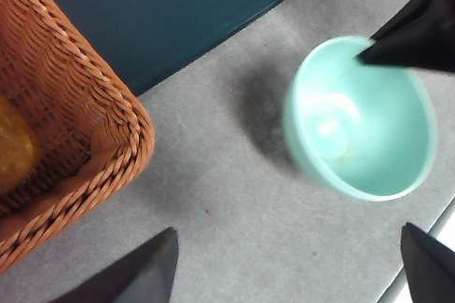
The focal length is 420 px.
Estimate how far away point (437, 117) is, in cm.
43.5
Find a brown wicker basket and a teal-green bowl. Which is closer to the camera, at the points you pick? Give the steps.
Brown wicker basket: pixel (92, 128), depth ≈ 28.7 cm
Teal-green bowl: pixel (360, 121), depth ≈ 36.4 cm
Compare the depths: 28.7 < 36.4
Closer: brown wicker basket
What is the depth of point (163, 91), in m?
0.341
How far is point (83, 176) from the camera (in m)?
0.266
